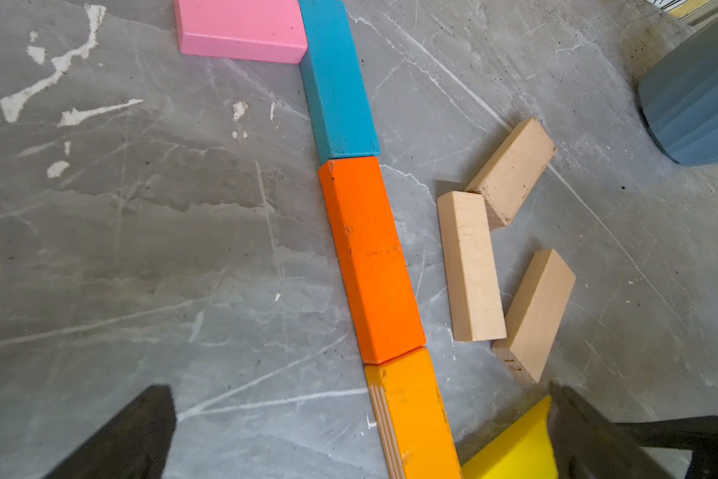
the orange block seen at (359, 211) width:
3.1 centimeters
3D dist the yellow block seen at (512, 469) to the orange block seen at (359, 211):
13.4 centimeters
